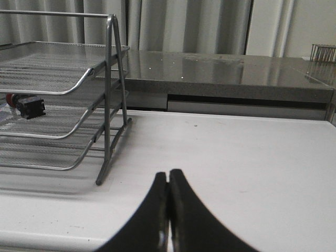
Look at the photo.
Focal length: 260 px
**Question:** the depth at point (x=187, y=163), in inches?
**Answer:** ~20.0 inches

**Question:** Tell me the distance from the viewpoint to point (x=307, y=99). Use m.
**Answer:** ~0.708 metres

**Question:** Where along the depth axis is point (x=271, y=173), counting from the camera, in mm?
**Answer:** ~489 millimetres

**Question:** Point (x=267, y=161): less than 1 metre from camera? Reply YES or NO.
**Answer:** YES

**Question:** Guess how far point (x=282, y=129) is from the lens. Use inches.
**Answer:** ~26.5 inches

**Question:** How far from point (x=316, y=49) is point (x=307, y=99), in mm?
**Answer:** ~573 millimetres

